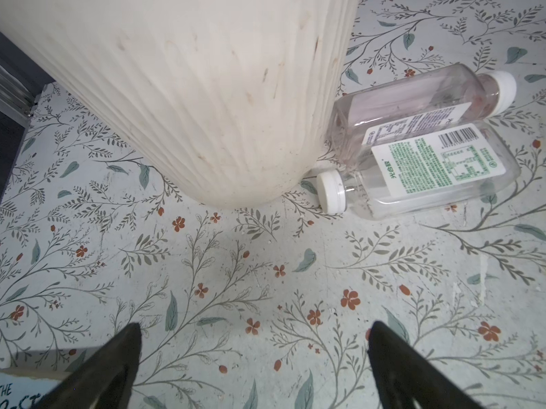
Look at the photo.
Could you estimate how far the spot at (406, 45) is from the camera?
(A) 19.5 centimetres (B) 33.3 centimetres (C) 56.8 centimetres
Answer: B
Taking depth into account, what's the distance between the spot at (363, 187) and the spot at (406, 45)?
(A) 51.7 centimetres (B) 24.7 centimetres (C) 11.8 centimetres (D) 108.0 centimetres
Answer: B
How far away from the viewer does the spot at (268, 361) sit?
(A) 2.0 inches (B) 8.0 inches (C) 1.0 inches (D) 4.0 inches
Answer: B
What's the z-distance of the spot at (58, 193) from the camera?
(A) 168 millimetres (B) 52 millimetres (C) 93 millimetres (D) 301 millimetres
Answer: D
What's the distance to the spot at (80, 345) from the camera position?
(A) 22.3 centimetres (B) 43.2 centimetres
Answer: A
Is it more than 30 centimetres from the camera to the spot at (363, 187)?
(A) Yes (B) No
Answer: B
